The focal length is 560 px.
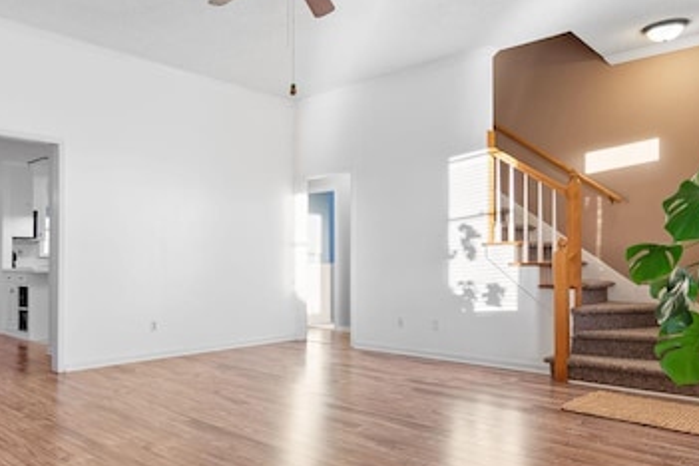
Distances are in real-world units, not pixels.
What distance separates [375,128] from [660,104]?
2.81 m

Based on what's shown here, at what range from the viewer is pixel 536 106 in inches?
281

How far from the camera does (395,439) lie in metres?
3.45

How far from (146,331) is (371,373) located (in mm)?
2363

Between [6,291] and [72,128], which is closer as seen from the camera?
[72,128]

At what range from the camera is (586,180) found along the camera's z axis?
19.5 ft

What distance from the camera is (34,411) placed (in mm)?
3615

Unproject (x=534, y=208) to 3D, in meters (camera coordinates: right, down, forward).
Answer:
(2.04, -0.28, 6.98)

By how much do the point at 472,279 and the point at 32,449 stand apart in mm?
4356

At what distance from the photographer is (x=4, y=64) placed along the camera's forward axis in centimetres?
454

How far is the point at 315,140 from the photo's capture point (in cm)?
740

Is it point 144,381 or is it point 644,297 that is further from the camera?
point 644,297

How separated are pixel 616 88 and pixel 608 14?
1.45m

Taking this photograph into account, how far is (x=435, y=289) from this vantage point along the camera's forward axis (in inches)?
245

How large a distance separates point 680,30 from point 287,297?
487cm

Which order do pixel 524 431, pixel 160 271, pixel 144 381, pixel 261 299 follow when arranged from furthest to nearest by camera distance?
1. pixel 261 299
2. pixel 160 271
3. pixel 144 381
4. pixel 524 431

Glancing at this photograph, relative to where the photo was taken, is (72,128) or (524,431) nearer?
(524,431)

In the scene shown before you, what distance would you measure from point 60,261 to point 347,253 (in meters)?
5.29

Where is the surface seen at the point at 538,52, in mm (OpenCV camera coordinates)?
(2108, -2087, 7131)

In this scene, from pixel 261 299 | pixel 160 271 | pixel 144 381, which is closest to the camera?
pixel 144 381

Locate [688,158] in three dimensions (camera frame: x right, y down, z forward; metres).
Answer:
(3.20, -0.72, 6.22)

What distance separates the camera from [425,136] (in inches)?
251

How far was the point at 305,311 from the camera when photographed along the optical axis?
749 cm
